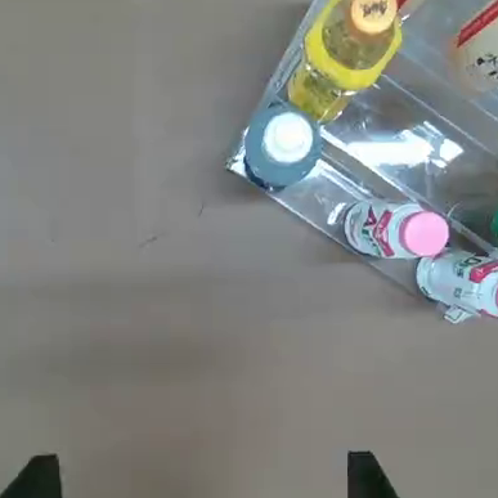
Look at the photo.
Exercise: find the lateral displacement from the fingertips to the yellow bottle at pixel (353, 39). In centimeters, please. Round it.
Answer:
Right: 8 cm.
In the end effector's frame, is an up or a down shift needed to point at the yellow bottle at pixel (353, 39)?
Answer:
Up.
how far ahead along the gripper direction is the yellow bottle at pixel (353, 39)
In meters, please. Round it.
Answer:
Around 0.19 m.
